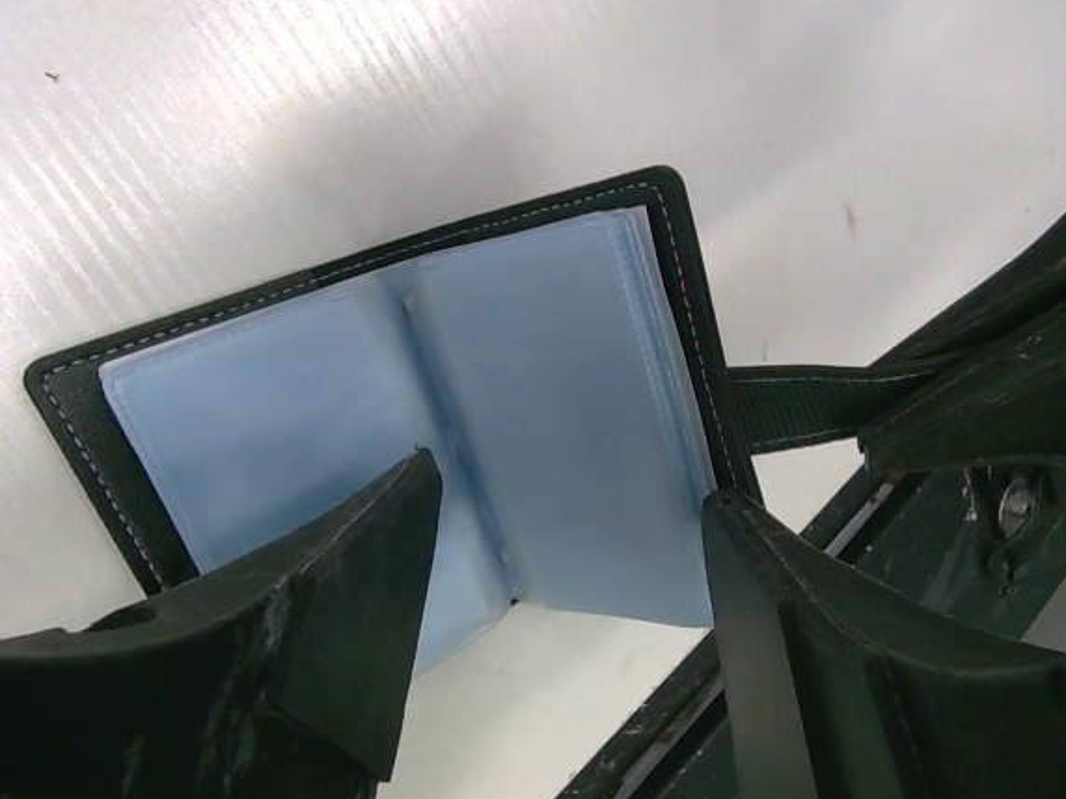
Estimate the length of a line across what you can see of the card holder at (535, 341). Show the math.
Actual size ≈ 12.8 cm
Opposite edges: (121, 550), (725, 384)
Apparent size = √((725 − 121)² + (550 − 384)²) = 626 px
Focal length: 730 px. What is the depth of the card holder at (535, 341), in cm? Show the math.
Depth = focal length × actual size / apparent size = 730 × 12.8 / 626 = 14.9 cm
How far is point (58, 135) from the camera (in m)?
0.138
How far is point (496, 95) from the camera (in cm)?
18.4
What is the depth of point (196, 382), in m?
0.148
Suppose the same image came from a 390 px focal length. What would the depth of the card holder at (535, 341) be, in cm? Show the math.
Depth = focal length × actual size / apparent size = 390 × 12.8 / 626 = 8.0 cm
